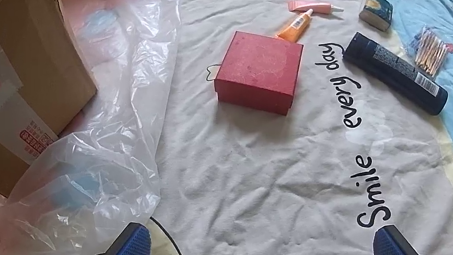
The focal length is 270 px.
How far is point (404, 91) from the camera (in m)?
0.276
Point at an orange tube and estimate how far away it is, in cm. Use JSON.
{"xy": [295, 25], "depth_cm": 29.9}
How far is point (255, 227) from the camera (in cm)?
21.3
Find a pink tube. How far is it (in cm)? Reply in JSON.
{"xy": [312, 6], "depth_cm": 32.2}
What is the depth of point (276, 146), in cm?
24.1
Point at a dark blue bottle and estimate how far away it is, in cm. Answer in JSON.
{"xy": [396, 72], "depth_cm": 26.9}
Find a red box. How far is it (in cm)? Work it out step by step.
Pixel: (259, 78)
Opposite edges: (221, 64), (296, 80)
Size in the image = sqrt((296 - 221)^2 + (80 - 64)^2) = 77 px
Physical size: about 6.8 cm
Depth = focal length * physical size / size in the image = 270 * 6.8 / 77 = 23.8 cm
